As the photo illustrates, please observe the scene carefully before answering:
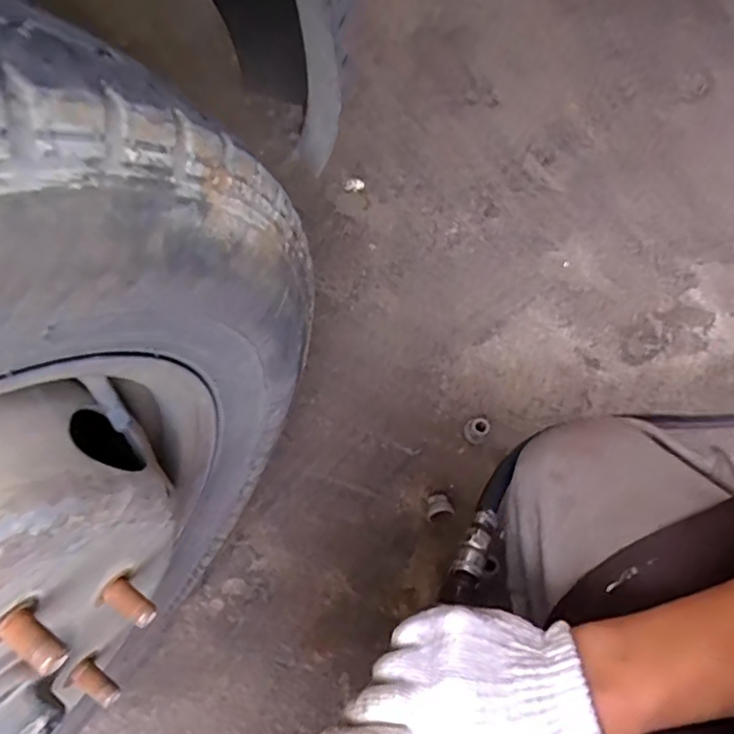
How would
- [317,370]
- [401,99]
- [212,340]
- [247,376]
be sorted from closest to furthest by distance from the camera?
[212,340], [247,376], [317,370], [401,99]

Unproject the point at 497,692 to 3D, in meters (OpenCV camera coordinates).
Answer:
(0.067, 0.166, 0.318)

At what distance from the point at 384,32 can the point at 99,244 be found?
114.2cm

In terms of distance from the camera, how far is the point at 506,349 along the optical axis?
838 mm

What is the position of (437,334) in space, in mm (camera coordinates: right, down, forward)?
(96, -44, 840)

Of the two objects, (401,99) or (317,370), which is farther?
(401,99)

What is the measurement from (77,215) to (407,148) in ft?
2.905

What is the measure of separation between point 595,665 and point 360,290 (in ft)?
1.971

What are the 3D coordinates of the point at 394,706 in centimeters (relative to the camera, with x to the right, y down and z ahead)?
(1.5, 17.9, 32.9)

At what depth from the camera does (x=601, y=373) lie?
2.707 feet

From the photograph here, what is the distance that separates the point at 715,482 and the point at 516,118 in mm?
753

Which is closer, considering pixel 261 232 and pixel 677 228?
pixel 261 232

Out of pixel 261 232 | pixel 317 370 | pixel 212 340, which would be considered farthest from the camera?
pixel 317 370

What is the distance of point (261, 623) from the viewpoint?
655mm

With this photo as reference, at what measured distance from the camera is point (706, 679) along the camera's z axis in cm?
31.9

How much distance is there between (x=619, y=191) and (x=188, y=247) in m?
0.872

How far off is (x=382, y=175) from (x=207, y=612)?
2.137ft

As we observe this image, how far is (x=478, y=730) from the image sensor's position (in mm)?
307

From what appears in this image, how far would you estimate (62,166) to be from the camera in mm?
177

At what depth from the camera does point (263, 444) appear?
492 millimetres

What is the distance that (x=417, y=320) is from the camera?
0.848m

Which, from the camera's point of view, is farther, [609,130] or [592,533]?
[609,130]

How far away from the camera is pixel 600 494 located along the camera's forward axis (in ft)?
1.382
